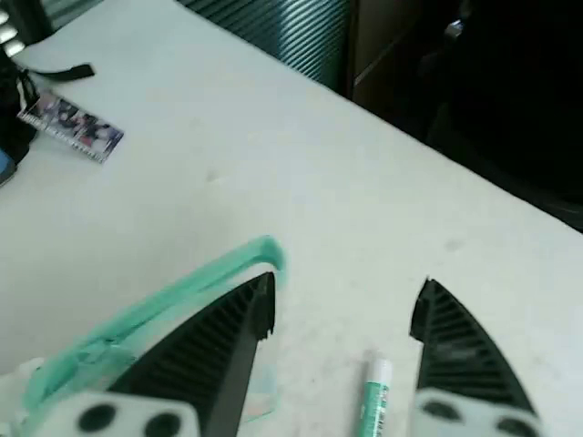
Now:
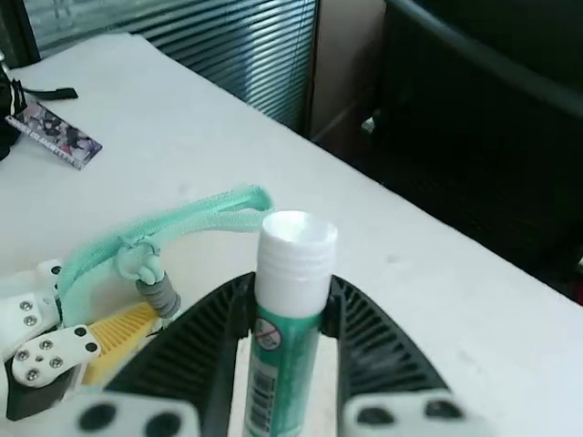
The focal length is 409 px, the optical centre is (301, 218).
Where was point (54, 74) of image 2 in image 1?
[68, 48]
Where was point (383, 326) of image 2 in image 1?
on the gripper
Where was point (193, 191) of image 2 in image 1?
[224, 179]
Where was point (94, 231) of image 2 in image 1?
[122, 235]
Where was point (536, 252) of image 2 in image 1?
out of view
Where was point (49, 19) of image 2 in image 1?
out of view
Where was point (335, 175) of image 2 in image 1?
[384, 146]
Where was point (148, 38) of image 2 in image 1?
out of view
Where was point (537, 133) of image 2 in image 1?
out of view
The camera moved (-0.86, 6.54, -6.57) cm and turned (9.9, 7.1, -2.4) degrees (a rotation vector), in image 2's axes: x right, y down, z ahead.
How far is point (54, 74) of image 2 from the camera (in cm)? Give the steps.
Same point in image 1: (68, 48)
Lens distortion: small
With the camera's turn undone = (68, 48) rotated by (-9.9, -7.1, 2.4) degrees = (18, 106)
Shift in x = 18 - 54 = -36 px
Pixels from centre = 18 - 301 = -283 px
Depth = (focal length * move right - pixels from centre * move ahead) / shift = (409 * (-0.86) - (-283) * (-6.57)) / (-36) = (-351.74 - 1859.31) / (-36) = -2211.05 / (-36) = 61.4 cm
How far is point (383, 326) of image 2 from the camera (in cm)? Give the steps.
Same point in image 1: it moves with the camera, so can't triangulate
Depth by eye ≈ 10.6 cm
